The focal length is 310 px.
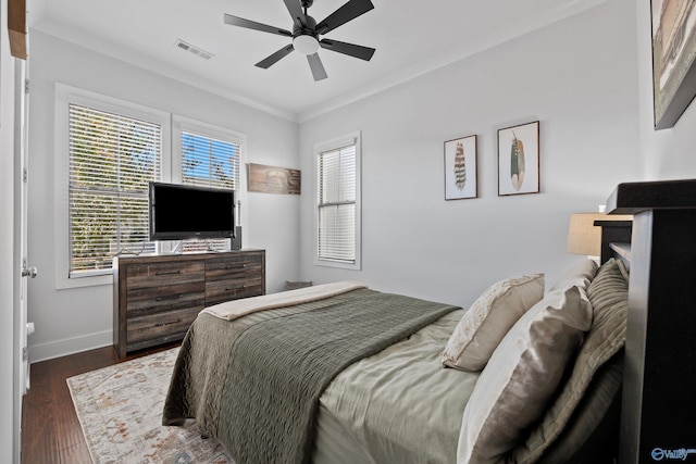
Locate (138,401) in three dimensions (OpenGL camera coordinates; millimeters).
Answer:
(-1460, -1183, -2170)

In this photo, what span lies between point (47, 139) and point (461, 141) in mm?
3973

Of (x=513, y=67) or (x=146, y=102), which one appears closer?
(x=513, y=67)

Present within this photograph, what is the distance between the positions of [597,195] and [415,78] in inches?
88.6

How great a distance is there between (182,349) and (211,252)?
1.80m

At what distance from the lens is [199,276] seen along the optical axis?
3350mm

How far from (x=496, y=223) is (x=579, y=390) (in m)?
2.62

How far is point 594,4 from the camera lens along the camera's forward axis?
250 cm

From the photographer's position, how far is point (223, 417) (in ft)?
4.88

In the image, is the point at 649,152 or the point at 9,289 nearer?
the point at 9,289

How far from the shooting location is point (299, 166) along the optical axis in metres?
5.11

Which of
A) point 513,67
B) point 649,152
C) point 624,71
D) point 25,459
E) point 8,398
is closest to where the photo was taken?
point 8,398

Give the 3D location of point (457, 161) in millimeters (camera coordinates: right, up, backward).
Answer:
(1152, 745, -3279)

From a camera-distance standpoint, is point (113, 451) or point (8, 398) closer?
point (8, 398)

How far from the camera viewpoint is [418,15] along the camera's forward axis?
2.74 m

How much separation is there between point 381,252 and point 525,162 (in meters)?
1.90

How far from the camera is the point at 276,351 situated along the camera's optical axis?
140 centimetres

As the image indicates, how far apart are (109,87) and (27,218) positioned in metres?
1.51

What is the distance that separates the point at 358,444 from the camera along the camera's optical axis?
1.01 metres

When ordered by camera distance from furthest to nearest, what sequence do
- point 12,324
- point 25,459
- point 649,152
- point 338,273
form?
point 338,273
point 649,152
point 25,459
point 12,324

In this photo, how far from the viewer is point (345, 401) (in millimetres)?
1073

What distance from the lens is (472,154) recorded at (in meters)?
3.17

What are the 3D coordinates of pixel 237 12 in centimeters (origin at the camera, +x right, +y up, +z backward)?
(-97, 193, -273)
